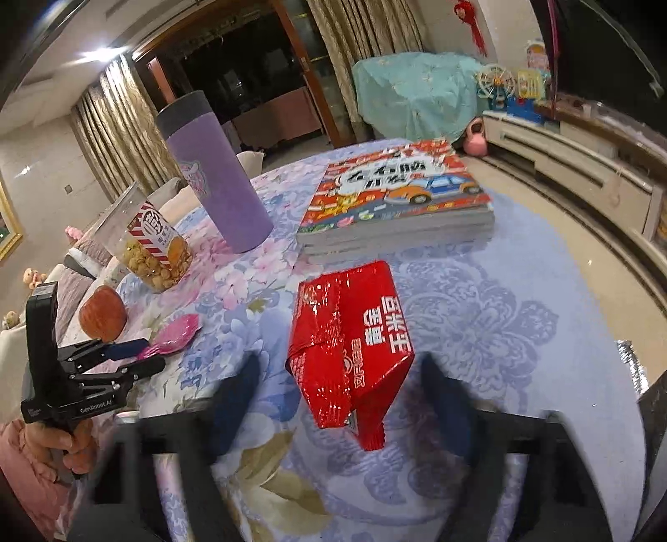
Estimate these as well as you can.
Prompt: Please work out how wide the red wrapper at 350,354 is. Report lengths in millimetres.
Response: about 46 mm

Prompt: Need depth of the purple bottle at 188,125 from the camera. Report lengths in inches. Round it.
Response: about 7 in

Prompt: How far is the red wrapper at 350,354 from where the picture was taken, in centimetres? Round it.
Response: about 9 cm

